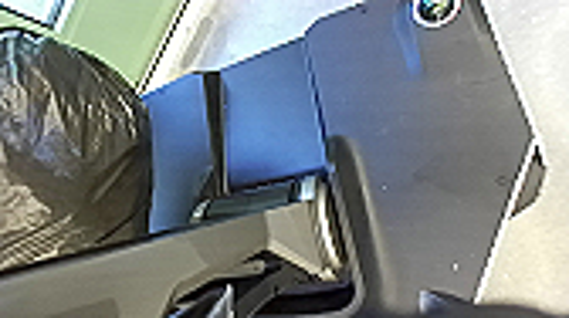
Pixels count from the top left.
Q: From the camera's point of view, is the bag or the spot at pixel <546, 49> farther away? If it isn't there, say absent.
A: That's the spot at pixel <546, 49>.
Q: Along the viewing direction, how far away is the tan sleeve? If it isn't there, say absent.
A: absent
